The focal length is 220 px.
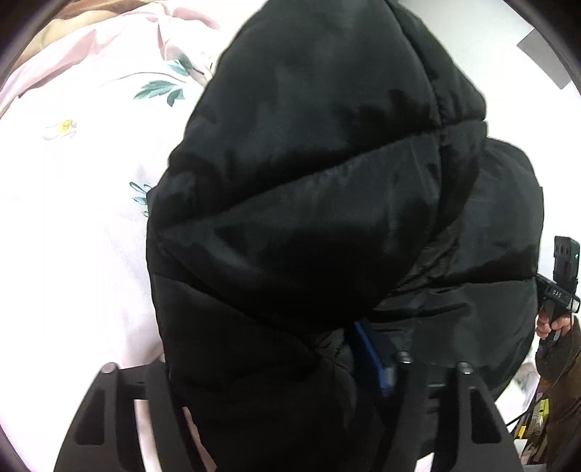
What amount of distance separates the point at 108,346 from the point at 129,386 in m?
0.043

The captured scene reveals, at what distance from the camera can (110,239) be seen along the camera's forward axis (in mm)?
99

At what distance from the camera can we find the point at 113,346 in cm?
8.5

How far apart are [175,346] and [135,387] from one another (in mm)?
31

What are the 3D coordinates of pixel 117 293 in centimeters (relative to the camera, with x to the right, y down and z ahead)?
(-9.3, 2.2, 9.5)

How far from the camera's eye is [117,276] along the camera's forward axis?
9.7 cm

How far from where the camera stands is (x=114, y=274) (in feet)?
0.316

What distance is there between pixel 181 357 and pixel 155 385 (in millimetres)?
16

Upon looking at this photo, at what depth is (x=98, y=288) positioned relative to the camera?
0.089 m

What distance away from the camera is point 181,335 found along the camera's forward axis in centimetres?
6.2

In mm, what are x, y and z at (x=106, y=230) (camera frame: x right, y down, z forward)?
(-105, -14, 98)

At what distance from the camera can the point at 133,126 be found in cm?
11.5

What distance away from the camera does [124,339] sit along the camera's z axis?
90mm

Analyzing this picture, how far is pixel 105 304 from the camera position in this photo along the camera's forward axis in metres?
0.089

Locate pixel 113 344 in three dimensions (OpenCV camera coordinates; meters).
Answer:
(-0.094, 0.049, 0.085)
